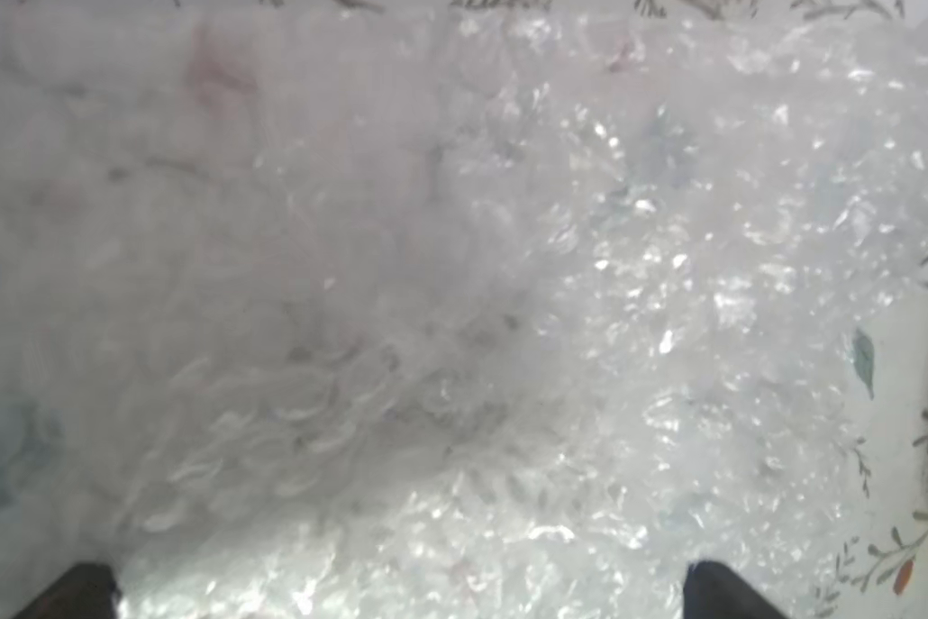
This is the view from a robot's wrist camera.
is the bubble wrap at <360, 322> sitting to the right of the fingers?
A) No
B) Yes
A) No
Gripper should avoid the bubble wrap at <360, 322>. Up or down in the image?
A) down
B) up
A) down
